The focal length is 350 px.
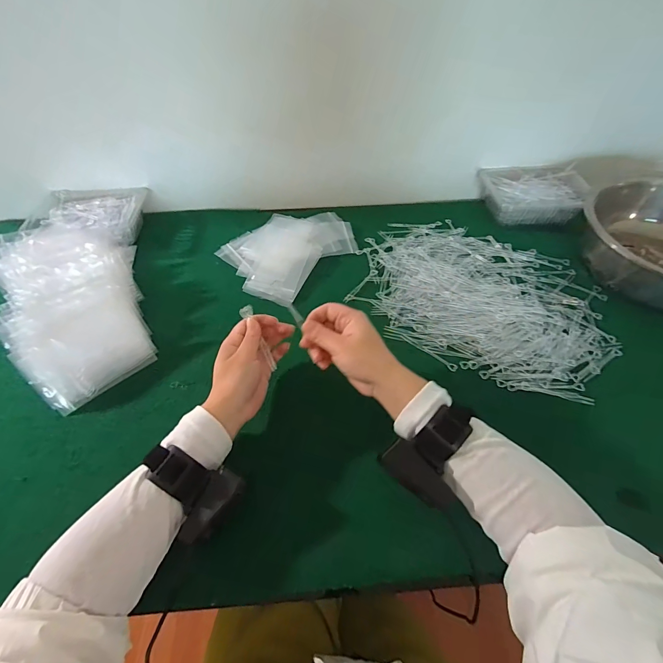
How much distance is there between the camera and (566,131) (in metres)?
1.647

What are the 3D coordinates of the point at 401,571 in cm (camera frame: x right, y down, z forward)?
(6.8, 23.3, 33.7)

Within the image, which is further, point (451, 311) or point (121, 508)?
point (451, 311)

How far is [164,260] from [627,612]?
2.165 feet

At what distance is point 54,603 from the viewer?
0.259m

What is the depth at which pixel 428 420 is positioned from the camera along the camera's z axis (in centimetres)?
33.2

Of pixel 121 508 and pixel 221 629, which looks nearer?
pixel 121 508

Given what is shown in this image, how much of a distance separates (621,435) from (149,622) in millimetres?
1089

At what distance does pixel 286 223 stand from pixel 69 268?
334mm

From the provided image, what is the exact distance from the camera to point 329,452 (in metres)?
0.508

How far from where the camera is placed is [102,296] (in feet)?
1.501

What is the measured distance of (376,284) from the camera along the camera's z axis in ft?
1.812

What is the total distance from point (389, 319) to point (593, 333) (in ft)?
0.934

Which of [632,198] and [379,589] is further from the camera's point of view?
[632,198]

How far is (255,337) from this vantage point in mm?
401

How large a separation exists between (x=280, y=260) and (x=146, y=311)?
21.5cm

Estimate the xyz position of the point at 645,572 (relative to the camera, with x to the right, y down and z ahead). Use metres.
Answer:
(0.219, 0.168, 0.242)

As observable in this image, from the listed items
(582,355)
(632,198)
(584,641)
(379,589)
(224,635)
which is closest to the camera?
(584,641)

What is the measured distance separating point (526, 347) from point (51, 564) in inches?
21.42

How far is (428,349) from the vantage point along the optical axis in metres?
0.479

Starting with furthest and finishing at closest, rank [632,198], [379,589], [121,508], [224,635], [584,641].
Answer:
1. [632,198]
2. [224,635]
3. [379,589]
4. [121,508]
5. [584,641]

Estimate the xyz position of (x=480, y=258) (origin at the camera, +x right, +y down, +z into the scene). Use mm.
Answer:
(249, -122, 581)

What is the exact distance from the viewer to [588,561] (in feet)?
0.839
